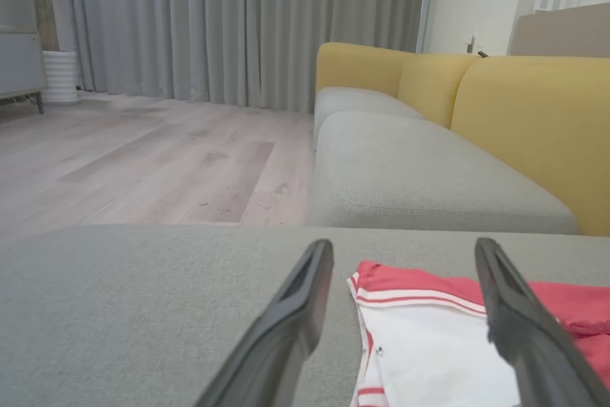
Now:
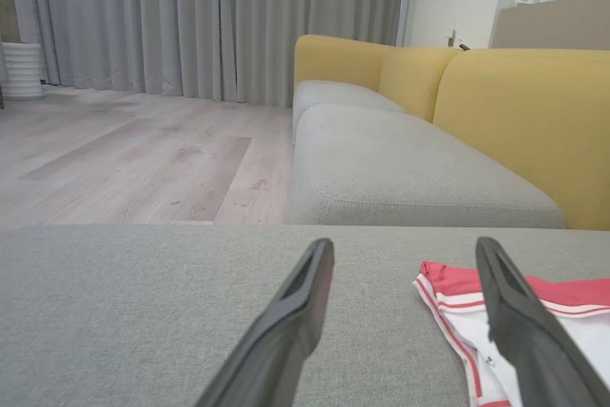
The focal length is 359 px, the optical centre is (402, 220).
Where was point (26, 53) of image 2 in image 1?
[63, 61]
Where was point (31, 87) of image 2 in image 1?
[68, 92]
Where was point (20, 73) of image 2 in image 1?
[58, 80]
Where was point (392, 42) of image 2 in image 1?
[412, 48]
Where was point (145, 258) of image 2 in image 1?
[185, 255]
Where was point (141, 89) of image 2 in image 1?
[170, 95]
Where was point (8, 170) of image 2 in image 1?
[48, 171]
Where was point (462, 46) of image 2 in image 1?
[481, 53]
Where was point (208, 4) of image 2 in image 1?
[234, 14]
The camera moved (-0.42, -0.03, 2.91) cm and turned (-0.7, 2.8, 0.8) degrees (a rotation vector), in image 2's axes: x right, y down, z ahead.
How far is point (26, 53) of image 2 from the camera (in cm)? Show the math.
In image 1: (63, 61)
Lens distortion: too large to triangulate
Depth ≈ 216.9 cm
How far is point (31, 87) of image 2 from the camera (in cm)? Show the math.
In image 1: (68, 92)
Lens distortion: too large to triangulate
Depth ≈ 226.7 cm
